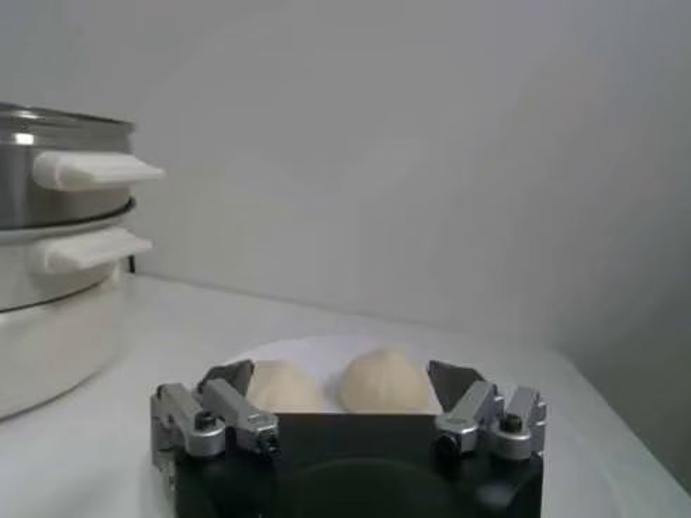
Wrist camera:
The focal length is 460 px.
Q1. quick q: the surface at (71, 266) farther from cam than the surface at (615, 47)? (Y/N)
A1. N

Q2. What's the depth of the surface at (396, 321) in this frame?
A2. around 62.8 cm

Q3. 91 cm — is the surface at (93, 72) closer than that to the camera? (Y/N)
A3. Y

Q4. Please compare the surface at (97, 125) and the surface at (605, 345) and say which is nearer to the camera.
A4. the surface at (97, 125)

Q5. For this image, determine the depth of the surface at (569, 190).
A5. around 56.8 cm

Q6. What's the spatial distance between the surface at (71, 266) and the surface at (615, 47)?
A6. around 58.9 cm

Q7. Measure how far the surface at (605, 345) and the surface at (93, 72) are from each other.
A7. around 77.6 cm

